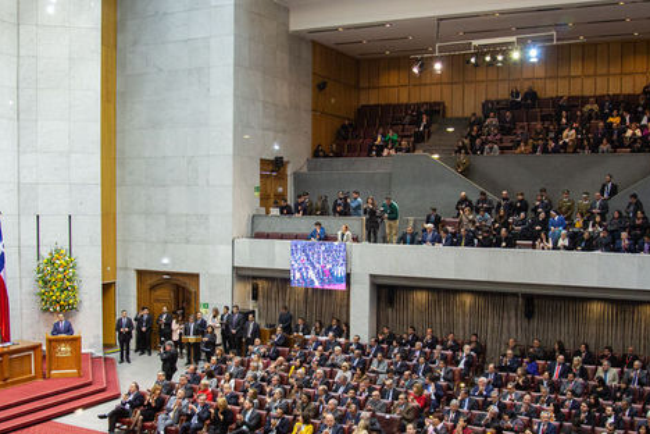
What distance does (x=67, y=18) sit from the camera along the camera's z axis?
17269 mm

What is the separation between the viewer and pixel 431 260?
16796 millimetres

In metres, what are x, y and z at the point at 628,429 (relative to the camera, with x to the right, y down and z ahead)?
(4.91, 3.44, 11.00)

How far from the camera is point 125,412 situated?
40.2 feet

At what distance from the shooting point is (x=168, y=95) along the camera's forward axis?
64.1 feet

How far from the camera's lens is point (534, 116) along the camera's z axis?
2438 cm

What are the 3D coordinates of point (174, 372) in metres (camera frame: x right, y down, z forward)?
(-3.50, 3.60, 15.60)

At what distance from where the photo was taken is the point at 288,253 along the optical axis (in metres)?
18.3

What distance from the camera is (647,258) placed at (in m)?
14.9

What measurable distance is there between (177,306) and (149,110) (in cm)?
574

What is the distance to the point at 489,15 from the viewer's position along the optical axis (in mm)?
21038

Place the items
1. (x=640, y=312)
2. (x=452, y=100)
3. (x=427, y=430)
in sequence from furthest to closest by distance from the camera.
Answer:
(x=452, y=100) > (x=640, y=312) > (x=427, y=430)

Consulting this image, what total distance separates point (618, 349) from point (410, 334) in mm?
4928

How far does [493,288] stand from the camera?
54.4 ft

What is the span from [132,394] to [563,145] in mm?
14634

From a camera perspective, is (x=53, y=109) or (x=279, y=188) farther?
(x=279, y=188)

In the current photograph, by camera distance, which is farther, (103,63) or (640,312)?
(103,63)

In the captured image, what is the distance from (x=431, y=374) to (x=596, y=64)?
680 inches

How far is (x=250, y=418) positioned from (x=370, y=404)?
208 centimetres

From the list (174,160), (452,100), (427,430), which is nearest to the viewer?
(427,430)

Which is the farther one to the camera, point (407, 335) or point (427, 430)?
point (407, 335)

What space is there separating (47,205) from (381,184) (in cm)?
995

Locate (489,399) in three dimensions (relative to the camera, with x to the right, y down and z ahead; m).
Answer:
(2.91, 3.23, 11.97)
